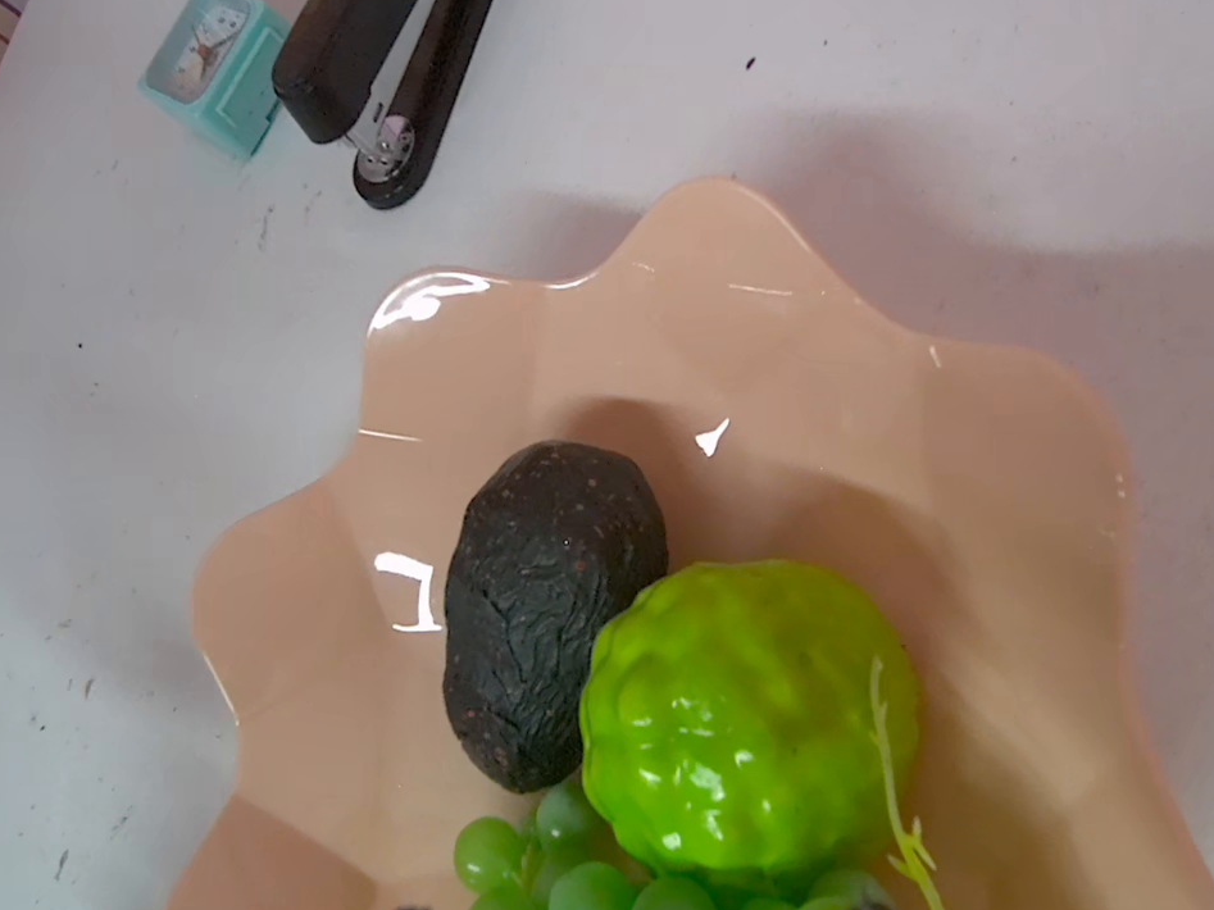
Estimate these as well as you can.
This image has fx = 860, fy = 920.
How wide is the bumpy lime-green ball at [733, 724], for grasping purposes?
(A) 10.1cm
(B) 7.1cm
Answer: (B) 7.1cm
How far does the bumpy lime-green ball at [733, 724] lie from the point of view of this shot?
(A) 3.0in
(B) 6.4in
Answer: (B) 6.4in
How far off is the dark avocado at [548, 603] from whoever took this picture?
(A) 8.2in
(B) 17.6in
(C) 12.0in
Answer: (A) 8.2in
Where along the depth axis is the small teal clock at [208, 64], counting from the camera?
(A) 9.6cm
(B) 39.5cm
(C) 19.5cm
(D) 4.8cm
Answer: (B) 39.5cm
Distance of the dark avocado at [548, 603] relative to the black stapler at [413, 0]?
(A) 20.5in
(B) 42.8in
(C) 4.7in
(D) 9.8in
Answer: (D) 9.8in
